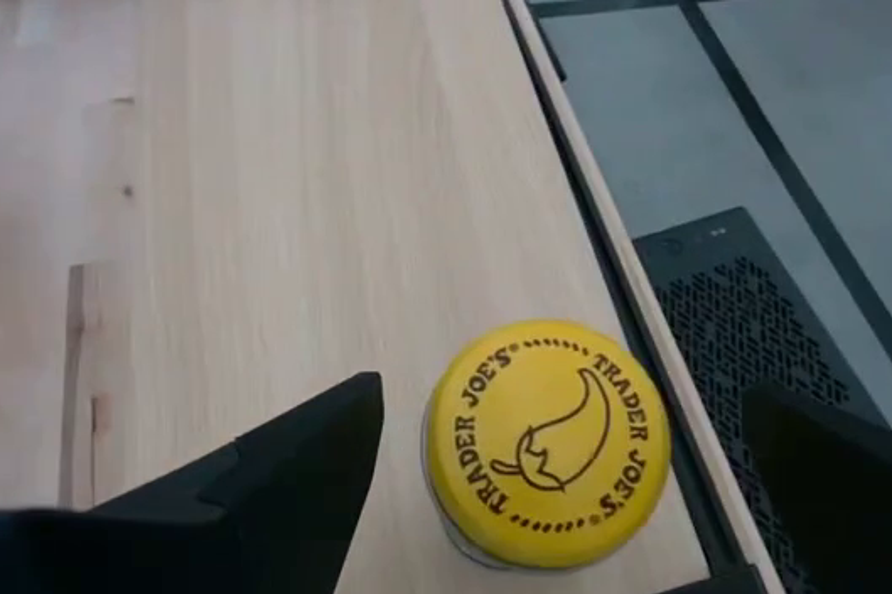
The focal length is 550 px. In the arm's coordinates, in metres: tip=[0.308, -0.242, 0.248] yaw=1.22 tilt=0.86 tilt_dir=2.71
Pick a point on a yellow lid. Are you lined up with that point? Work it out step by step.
Yellow lid: pixel (548, 441)
Where the gripper would land, going straight down: (568, 401)
Error right in the picture ≈ -0.004 m
Error up in the picture ≈ -0.009 m
Picture right, in the arm's axes = (cos(yaw), sin(yaw)) = (cos(1.22), sin(1.22)) = (0.344, 0.939)
Picture up, in the arm's axes = (-sin(yaw), cos(yaw)) = (-0.939, 0.344)
Move = error right * picture right + error up * picture up = -0.004 * (0.344, 0.939) + (-0.009) * (-0.939, 0.344) = (0.007, -0.007) m
New position = tip + move = (0.308, -0.242) + (0.007, -0.007) = (0.315, -0.249) m
Distance to move = sqrt(0.007^2 + (-0.007)^2) = 0.010 m
Lined up (within 0.02 m)? 0.010 < 0.02, so yes
